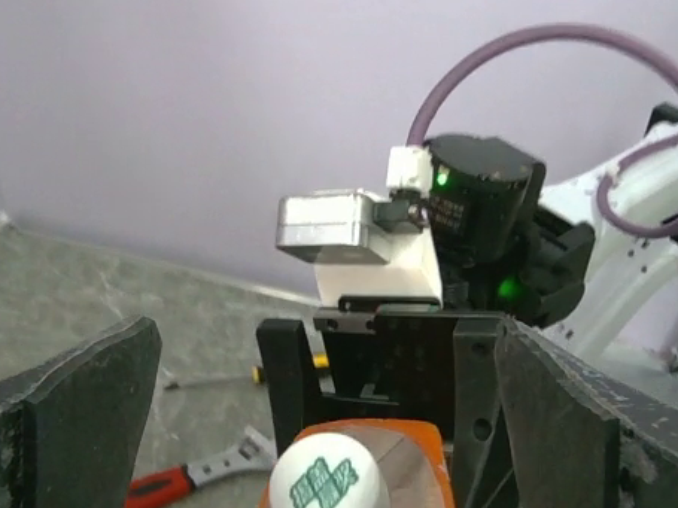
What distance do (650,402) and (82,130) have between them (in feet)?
2.96

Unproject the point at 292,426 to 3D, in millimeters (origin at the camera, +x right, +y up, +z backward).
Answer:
(-21, -80, -297)

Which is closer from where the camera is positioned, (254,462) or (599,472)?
(599,472)

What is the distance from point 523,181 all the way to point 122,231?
756 mm

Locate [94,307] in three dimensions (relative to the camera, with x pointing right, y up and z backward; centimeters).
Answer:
(-31.2, -6.9, -82.7)

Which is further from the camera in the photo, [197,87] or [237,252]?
[237,252]

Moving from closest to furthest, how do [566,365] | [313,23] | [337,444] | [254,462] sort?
[566,365], [337,444], [254,462], [313,23]

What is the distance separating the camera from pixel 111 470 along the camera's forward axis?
0.12 metres

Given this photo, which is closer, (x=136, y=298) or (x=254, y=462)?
(x=254, y=462)

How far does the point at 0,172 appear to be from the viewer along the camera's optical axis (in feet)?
3.12

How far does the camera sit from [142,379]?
13.7cm

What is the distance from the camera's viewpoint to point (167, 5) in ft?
2.49

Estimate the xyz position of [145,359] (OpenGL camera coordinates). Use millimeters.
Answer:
(-41, -23, -139)

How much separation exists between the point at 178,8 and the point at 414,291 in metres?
0.60

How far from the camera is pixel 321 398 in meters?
0.31

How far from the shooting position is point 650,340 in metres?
0.85

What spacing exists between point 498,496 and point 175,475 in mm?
433

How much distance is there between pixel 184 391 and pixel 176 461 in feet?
0.31

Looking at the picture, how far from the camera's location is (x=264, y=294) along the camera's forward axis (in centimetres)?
88.6

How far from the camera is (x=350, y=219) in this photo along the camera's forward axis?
265 millimetres

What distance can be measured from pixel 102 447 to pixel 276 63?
702 mm

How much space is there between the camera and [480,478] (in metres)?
0.26

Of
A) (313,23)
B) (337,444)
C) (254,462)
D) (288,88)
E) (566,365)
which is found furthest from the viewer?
(288,88)
